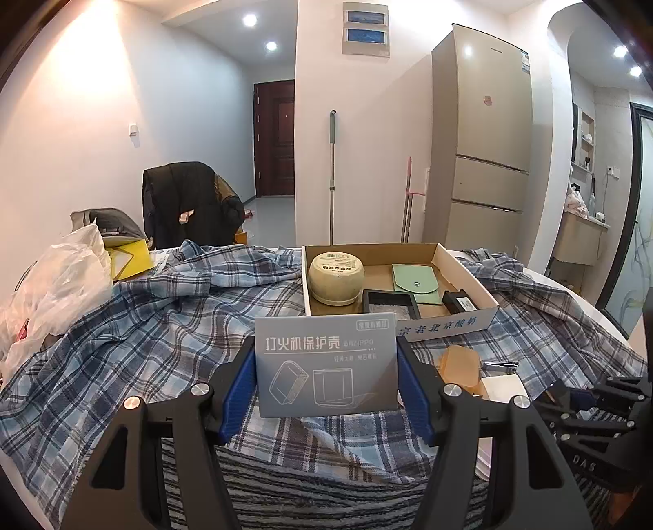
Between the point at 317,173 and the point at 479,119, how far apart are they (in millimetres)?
1119

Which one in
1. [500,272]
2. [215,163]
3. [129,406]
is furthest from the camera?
[215,163]

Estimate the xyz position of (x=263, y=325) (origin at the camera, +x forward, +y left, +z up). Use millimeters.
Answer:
(105, 27, -22)

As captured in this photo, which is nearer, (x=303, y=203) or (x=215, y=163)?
(x=303, y=203)

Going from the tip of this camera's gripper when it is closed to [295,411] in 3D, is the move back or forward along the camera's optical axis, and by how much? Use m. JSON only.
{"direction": "back", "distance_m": 0.035}

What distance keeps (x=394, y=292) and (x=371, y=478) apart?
0.773ft

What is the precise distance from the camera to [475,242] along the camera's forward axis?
1.288 metres

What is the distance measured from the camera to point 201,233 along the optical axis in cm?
133.6

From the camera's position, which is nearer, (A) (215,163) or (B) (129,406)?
(B) (129,406)

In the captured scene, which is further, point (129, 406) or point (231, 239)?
point (231, 239)

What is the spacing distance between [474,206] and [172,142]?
100.18 inches

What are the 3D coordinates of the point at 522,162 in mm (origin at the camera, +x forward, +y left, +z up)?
(1004, -1127, 648)

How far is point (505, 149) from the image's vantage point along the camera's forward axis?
99.1cm

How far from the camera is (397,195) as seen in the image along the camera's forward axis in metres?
1.665

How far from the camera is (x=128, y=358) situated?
0.213m

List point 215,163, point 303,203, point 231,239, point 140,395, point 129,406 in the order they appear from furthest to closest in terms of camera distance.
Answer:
point 215,163, point 303,203, point 231,239, point 140,395, point 129,406

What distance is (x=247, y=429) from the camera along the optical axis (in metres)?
0.174

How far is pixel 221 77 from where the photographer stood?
2.331 meters

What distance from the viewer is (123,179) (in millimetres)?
1312

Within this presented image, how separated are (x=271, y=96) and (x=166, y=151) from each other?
2.649 meters

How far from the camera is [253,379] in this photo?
9.5 cm

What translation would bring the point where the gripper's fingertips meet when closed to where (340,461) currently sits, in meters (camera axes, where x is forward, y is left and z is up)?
(0.022, -0.011, -0.107)

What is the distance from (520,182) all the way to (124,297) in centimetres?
172.1

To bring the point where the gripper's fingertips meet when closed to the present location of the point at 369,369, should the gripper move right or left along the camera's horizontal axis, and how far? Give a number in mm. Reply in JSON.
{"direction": "right", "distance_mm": 18}

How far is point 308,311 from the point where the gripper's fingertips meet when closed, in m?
0.123

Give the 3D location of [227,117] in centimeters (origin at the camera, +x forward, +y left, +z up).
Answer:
(281.0, 138.5, 222.0)

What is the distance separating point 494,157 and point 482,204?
28.8 cm
